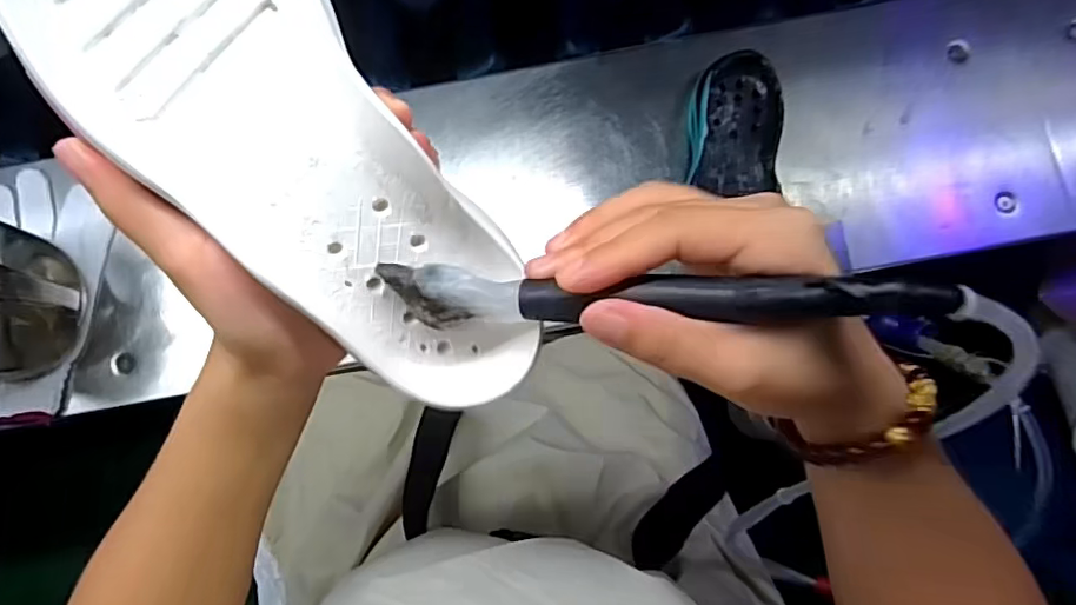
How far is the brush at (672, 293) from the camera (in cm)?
22.0
